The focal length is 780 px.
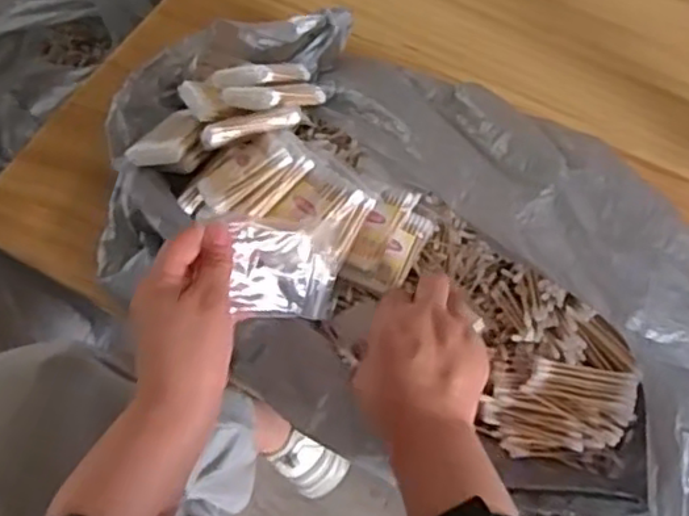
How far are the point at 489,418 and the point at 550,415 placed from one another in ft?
0.140

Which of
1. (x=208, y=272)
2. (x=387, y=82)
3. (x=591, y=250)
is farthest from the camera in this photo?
(x=387, y=82)

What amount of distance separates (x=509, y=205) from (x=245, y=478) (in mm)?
350

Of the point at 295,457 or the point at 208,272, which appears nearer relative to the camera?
the point at 208,272

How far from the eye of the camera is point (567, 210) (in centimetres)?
57.1

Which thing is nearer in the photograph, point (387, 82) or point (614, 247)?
point (614, 247)

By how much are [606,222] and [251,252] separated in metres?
0.266

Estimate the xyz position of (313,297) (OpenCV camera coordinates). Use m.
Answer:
(-0.021, 0.025, 0.525)

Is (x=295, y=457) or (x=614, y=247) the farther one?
(x=295, y=457)

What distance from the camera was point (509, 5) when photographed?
0.816 metres

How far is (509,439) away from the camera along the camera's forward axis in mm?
571

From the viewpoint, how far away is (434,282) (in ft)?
1.869

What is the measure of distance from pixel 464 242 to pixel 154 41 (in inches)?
14.47

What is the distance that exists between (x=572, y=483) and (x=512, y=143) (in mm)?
254

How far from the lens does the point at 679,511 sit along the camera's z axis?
1.628ft

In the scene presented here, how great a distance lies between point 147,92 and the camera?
688mm

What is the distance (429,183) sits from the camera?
58.9cm

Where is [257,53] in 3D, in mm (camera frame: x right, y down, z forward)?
(-82, -193, 711)

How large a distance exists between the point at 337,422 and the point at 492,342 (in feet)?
0.448

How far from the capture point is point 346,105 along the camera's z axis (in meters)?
0.665

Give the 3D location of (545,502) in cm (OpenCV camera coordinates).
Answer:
(13.3, 16.0, 53.2)

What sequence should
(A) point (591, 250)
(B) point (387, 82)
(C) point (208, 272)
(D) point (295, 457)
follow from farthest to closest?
1. (D) point (295, 457)
2. (B) point (387, 82)
3. (A) point (591, 250)
4. (C) point (208, 272)

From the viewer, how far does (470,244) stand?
0.647 m
